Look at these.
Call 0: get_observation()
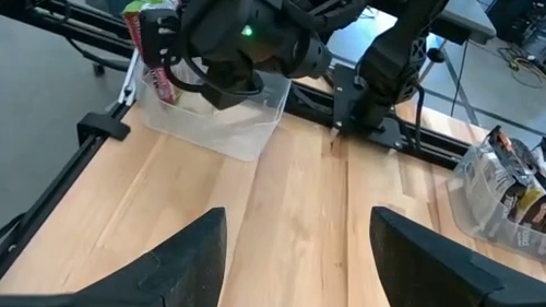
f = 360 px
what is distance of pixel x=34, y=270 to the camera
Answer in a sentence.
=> Its depth is about 32.0 cm.
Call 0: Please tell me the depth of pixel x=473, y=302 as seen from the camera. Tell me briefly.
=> Roughly 6.1 cm.
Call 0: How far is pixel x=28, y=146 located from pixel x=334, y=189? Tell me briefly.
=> Somewhere around 130.1 cm.
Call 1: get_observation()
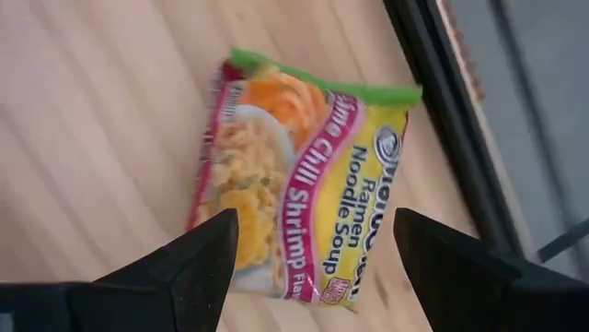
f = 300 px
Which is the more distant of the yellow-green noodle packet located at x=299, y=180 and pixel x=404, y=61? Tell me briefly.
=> pixel x=404, y=61
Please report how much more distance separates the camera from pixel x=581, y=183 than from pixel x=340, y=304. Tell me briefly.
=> About 120.6 cm.
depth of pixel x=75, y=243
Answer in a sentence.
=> Pixel x=75, y=243 sits about 16.7 cm away.
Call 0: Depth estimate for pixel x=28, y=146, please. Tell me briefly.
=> 132.4 cm or so.
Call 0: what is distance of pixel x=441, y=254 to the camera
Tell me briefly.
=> Somewhere near 7.4 cm.
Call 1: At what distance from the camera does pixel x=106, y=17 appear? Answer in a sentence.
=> It's roughly 16.3 cm from the lens.
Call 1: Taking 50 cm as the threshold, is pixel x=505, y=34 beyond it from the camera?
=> Yep.
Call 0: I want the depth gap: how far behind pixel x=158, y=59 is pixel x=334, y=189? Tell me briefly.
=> Something like 16.1 cm.
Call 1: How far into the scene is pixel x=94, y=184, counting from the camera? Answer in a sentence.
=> Its depth is about 16.7 cm.
